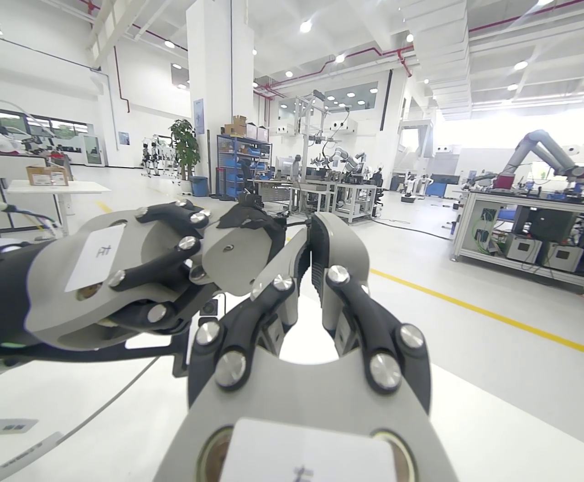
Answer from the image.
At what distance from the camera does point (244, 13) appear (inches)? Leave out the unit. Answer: 167.2
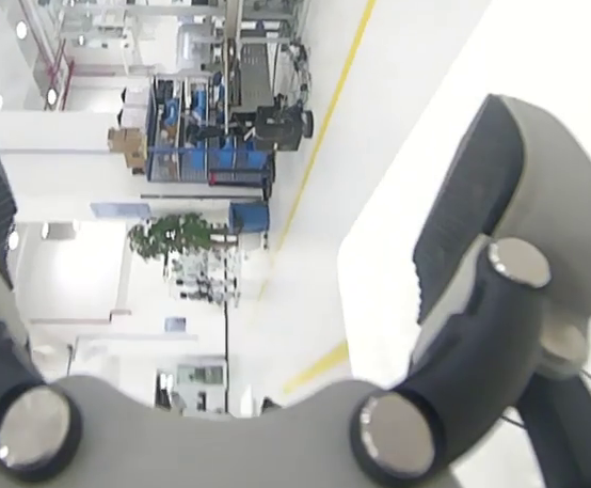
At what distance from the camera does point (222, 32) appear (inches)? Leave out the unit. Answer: 163.8
